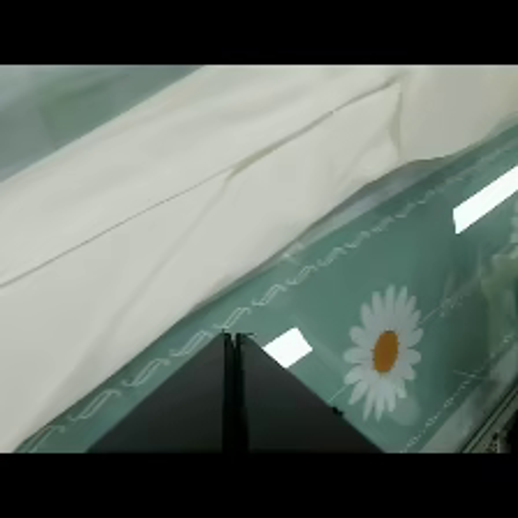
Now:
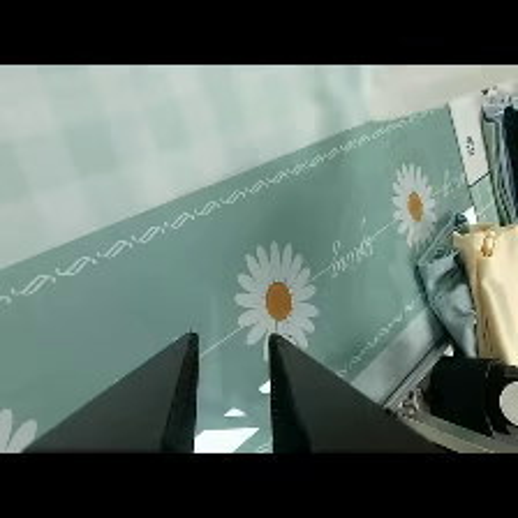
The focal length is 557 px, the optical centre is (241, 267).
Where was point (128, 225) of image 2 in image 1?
[250, 287]
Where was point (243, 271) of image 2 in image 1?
[357, 323]
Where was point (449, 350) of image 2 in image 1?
out of view
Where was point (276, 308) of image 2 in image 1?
[382, 360]
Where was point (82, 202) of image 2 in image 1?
[205, 266]
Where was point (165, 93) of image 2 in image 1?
[305, 122]
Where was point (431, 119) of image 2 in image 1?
out of view
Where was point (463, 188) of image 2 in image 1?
out of view
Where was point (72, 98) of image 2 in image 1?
[207, 140]
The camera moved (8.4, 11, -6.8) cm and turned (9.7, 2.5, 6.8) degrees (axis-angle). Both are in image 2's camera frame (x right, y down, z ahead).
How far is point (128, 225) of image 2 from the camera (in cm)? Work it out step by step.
In image 1: (250, 287)
Lens distortion: small
Corrected for the turn = (250, 287) rotated by (-9.7, -2.5, -6.8) degrees = (234, 383)
Disparity in y = 383 - 225 = 158 px
Pixels from centre = 383 - 267 = 116 px
Depth = (focal length * move down - pixels from centre * move ahead) / disparity = (557 * 11 - 116 * (-6.8)) / 158 = (6127 - (-788.8)) / 158 = 6915.8 / 158 = 43.8 cm
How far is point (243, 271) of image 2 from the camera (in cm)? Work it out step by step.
In image 1: (357, 323)
Lens distortion: small
Corrected for the turn = (357, 323) rotated by (-9.7, -2.5, -6.8) degrees = (347, 407)
Disparity in y = 407 - 271 = 136 px
Pixels from centre = 407 - 267 = 140 px
Depth = (focal length * move down - pixels from centre * move ahead) / disparity = (557 * 11 - 140 * (-6.8)) / 136 = (6127 - (-952)) / 136 = 7079 / 136 = 52.1 cm
